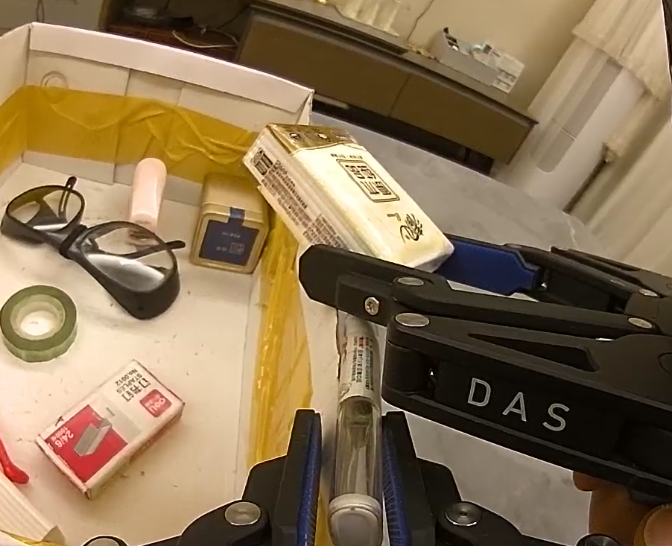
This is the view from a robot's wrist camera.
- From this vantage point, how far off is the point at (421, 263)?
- The camera is 15.7 centimetres from the point at (421, 263).
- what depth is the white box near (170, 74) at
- 27.7 centimetres, roughly.
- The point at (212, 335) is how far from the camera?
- That's 27.0 centimetres.
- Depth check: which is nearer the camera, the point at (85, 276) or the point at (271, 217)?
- Going with the point at (85, 276).
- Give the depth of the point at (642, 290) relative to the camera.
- Somewhere near 12.5 centimetres.
